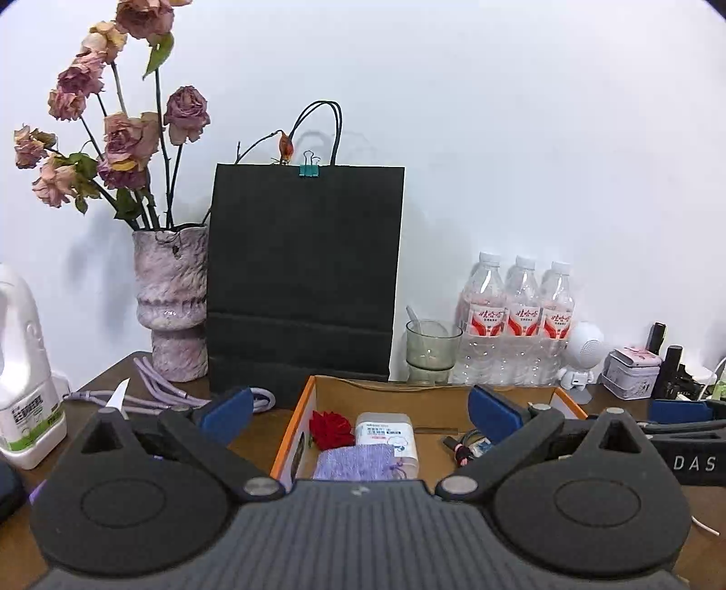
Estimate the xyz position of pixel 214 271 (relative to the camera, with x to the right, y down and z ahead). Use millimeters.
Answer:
(-194, -44, 415)

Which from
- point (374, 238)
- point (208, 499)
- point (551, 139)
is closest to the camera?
point (208, 499)

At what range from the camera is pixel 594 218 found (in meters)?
0.473

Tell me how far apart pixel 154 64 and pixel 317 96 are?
27.9cm

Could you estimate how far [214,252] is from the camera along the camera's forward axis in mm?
410

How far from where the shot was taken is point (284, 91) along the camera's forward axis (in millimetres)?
452

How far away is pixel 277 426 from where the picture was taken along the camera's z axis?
40.3cm

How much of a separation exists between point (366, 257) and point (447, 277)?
0.169 metres

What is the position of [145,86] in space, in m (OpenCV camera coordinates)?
(-0.413, -0.416, 0.446)

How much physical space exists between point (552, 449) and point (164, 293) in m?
0.479

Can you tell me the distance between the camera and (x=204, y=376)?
498 mm

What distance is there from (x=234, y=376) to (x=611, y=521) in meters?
0.464

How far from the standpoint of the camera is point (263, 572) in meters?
0.037

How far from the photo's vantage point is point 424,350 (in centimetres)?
47.4

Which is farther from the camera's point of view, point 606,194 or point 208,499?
point 606,194

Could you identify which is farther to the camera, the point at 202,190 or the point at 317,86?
the point at 202,190

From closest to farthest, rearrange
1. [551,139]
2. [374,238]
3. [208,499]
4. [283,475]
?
[208,499], [283,475], [374,238], [551,139]

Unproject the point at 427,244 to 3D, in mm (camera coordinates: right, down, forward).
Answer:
(98, -91, 505)

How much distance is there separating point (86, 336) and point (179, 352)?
38.3cm

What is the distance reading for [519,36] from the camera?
398 mm

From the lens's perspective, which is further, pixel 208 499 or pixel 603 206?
pixel 603 206

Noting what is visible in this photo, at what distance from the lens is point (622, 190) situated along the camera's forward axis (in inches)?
17.87

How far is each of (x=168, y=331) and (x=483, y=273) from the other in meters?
0.481
